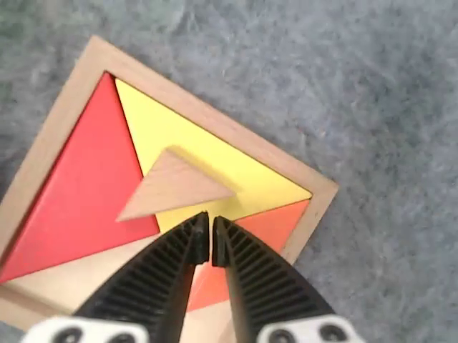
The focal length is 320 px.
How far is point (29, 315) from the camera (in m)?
0.138
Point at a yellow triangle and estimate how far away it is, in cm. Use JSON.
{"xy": [215, 158], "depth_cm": 14.2}
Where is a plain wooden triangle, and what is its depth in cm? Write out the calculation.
Position in the image: (175, 189)
Edges: (163, 150), (176, 207)
Span in the image = √((176 - 163)² + (207 - 150)²) = 58 px
Real span ≈ 2.5 cm
Distance from the camera = focal length × real span / span in the image = 320 × 2.5 / 58 = 13.8 cm
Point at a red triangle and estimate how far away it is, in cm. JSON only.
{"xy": [79, 207], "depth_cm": 13.5}
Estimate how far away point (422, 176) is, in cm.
16.3
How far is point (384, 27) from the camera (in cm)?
15.0
